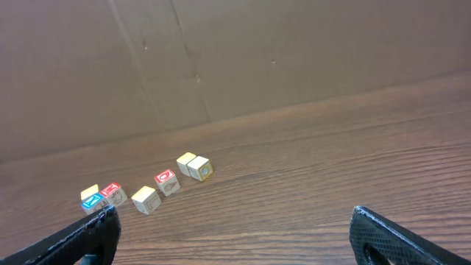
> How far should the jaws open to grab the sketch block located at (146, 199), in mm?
I'd say 38 mm.
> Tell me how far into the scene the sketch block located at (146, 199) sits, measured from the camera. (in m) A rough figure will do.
It's roughly 0.38 m from the lens.
